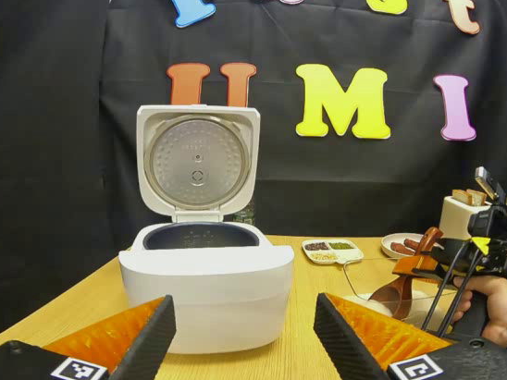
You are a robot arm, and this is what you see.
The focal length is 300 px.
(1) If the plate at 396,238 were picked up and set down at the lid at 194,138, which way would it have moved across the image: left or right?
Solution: left
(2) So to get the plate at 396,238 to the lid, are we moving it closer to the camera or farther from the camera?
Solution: closer
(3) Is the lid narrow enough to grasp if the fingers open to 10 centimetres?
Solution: no
